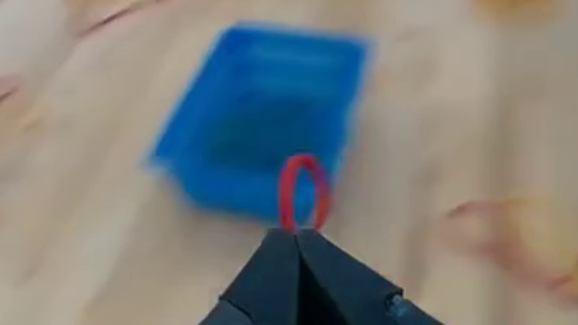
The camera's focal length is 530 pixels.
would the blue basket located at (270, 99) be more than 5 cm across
yes
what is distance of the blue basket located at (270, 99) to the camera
roughly 44.0 cm
